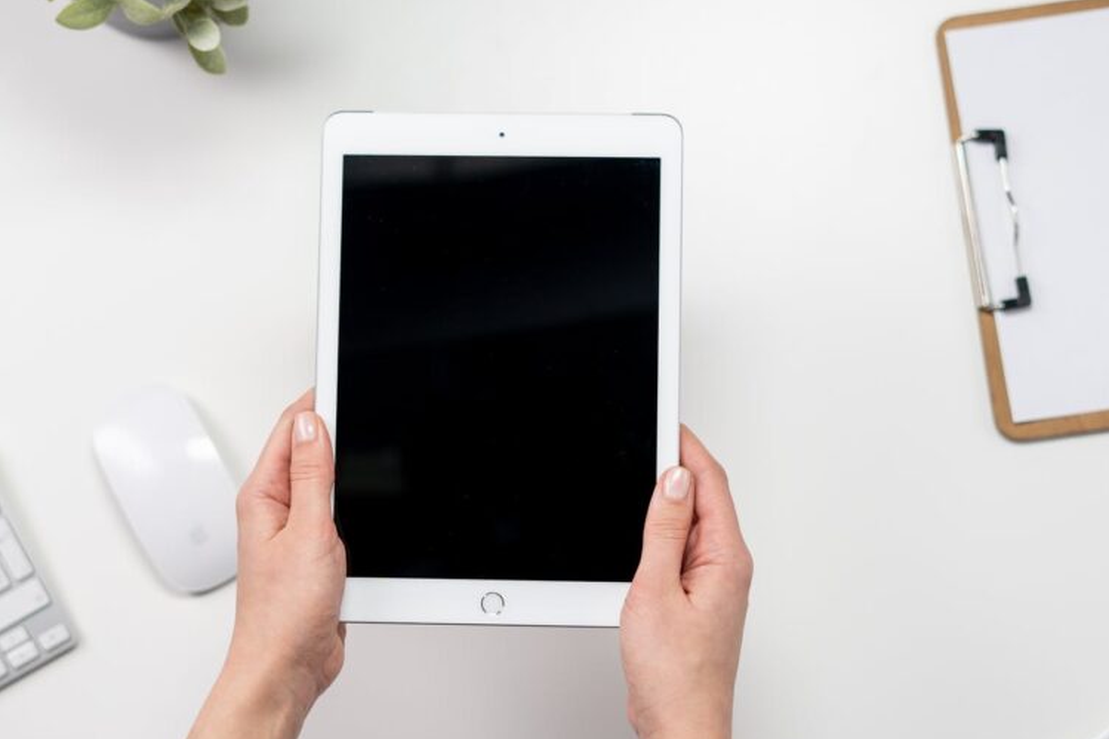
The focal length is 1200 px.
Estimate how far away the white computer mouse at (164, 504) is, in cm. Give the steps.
Edge pixels: (128, 397), (223, 587)
Actual size ≈ 12.6 cm
Size in the image = sqrt((223 - 128)^2 + (587 - 397)^2) = 212 px
Depth = focal length * actual size / size in the image = 1200 * 12.6 / 212 = 71.3 cm
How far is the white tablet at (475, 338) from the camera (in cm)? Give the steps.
Edge pixels: (497, 115), (497, 625)
Actual size ≈ 28.5 cm
Size in the image = 625 - 115 = 510 px
Depth = focal length * actual size / size in the image = 1200 * 28.5 / 510 = 67.1 cm
